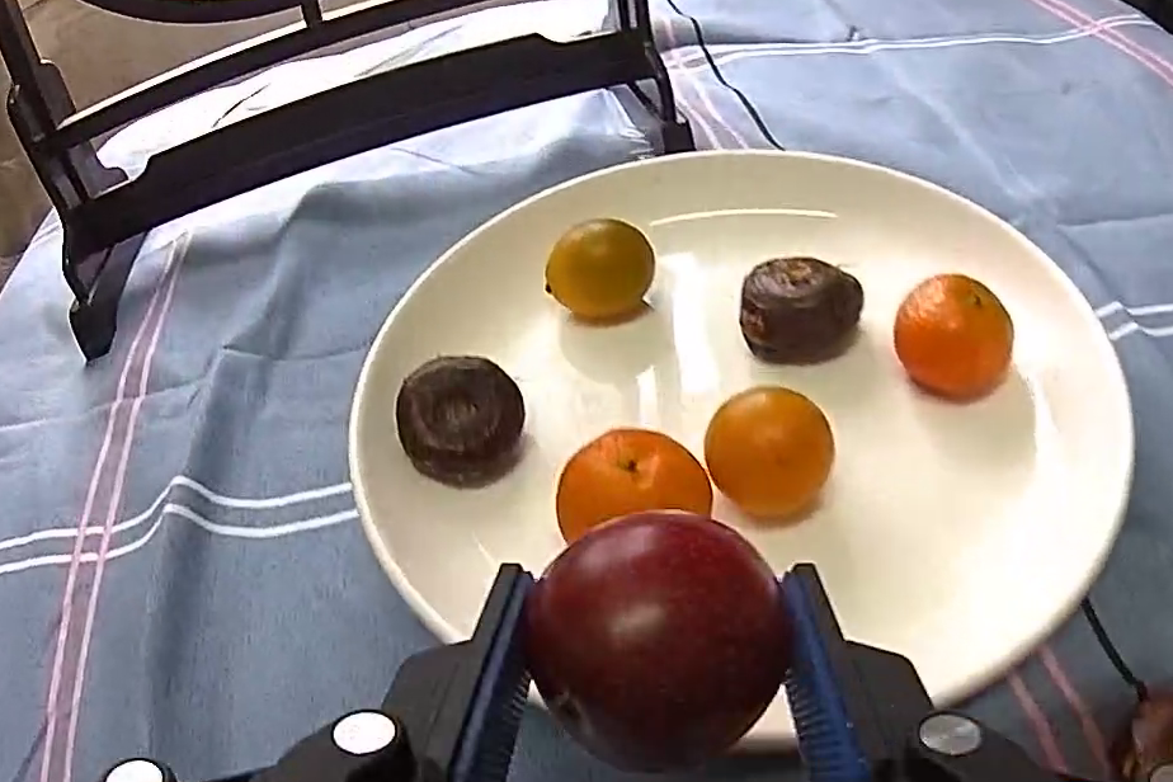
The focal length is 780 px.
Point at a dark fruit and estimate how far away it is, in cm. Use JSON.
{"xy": [654, 627], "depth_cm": 9.4}
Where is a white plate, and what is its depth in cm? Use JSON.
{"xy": [957, 531], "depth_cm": 22.3}
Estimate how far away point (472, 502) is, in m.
0.245
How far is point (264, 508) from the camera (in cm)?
26.0
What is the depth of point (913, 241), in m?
0.305
